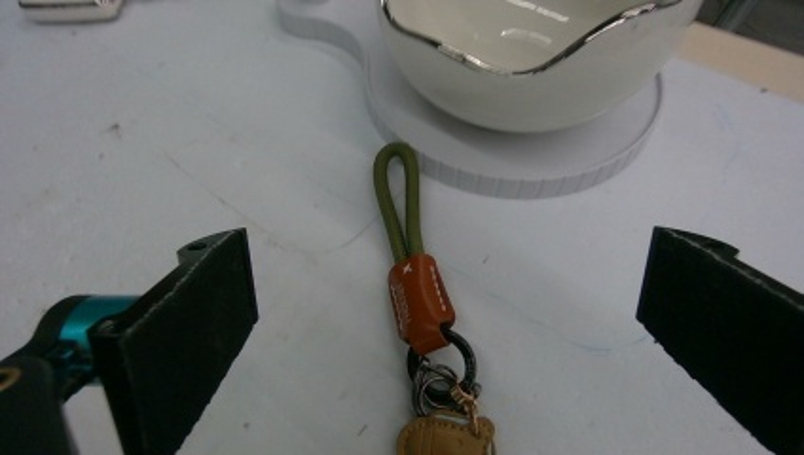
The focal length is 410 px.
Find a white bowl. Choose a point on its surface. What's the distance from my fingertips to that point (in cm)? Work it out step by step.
Where the fingertips would meet: pixel (434, 250), depth ≈ 11.2 cm
White bowl: pixel (509, 59), depth ≈ 23.5 cm
Forward = object depth - fingertip depth = 23.5 - 11.2 = 12.3 cm
Right of the fingertips ≈ 5.2 cm
Down from the fingertips ≈ -10.2 cm
Distance = √(forward² + right² + down²) = √(12.3² + 5.2² + (-10.2)²) = 16.8 cm
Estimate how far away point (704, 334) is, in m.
0.08
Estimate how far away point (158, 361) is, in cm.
6.1
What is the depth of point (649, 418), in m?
0.15
